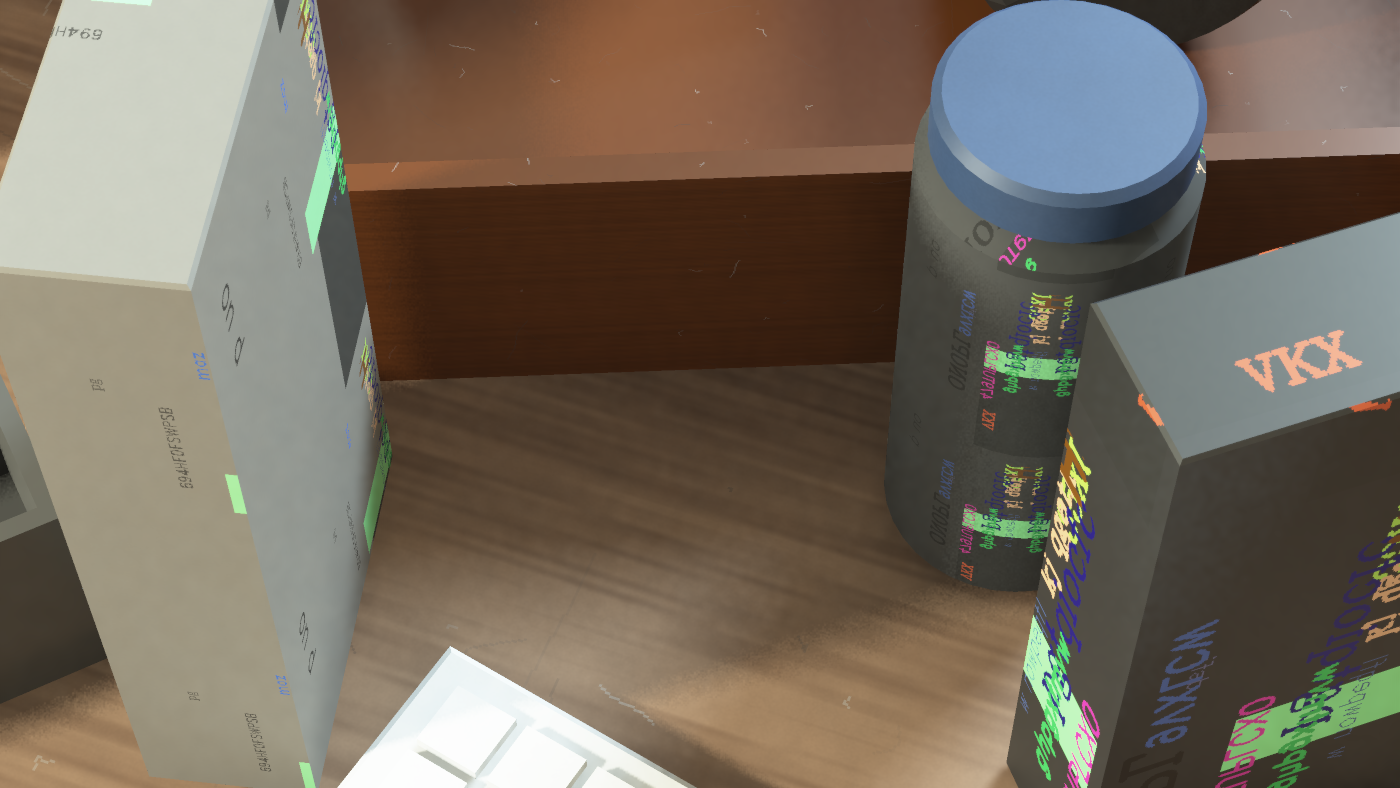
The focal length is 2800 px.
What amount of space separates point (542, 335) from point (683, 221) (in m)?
0.055

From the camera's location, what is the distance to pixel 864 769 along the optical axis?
0.640 m

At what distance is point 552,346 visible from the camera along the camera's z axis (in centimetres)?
69.4

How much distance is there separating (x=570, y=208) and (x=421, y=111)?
0.375 feet

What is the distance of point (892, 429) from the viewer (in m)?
0.650

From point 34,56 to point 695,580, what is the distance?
0.809ft

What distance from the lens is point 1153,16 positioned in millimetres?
742

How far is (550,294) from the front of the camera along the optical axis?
67.7cm

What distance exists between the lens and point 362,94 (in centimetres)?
75.4

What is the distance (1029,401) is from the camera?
59.6cm

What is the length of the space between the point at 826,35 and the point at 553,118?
0.079 metres

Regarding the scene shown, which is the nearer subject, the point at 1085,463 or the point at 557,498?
the point at 1085,463

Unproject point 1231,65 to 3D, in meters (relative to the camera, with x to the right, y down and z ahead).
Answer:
(0.144, -0.089, 0.759)

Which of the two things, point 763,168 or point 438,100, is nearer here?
point 763,168

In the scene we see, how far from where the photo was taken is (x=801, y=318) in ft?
2.260

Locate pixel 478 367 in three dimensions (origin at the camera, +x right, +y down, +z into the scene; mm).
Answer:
(-55, -7, 700)
